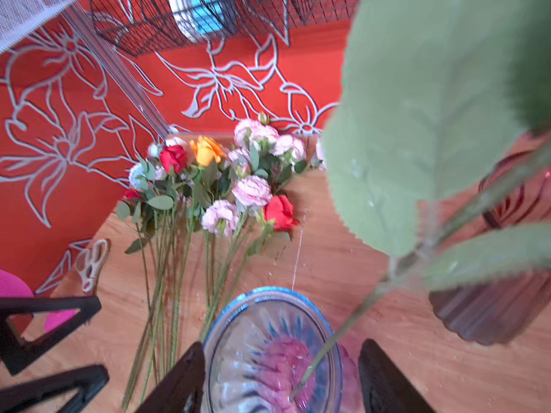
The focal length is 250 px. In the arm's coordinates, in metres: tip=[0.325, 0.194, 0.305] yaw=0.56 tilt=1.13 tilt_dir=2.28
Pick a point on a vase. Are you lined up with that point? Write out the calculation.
Vase: pixel (488, 311)
Where the gripper would land if it went straight down: (323, 377)
Offset right in the image ≈ 0.150 m
Offset up in the image ≈ 0.061 m
Image right, in the arm's axes = (cos(yaw), sin(yaw)) = (cos(0.56), sin(0.56)) = (0.847, 0.531)
Image up, in the arm's axes = (-sin(yaw), cos(yaw)) = (-0.531, 0.847)
Move = offset right · image right + offset up · image up = 0.150 · (0.847, 0.531) + 0.061 · (-0.531, 0.847) = (0.095, 0.131) m
New position = tip + move = (0.325, 0.194) + (0.095, 0.131) = (0.420, 0.325) m
Length of the move = √(0.095² + 0.131²) = 0.162 m
Lined up (within 0.02 m)? 0.162 ≥ 0.02, so no
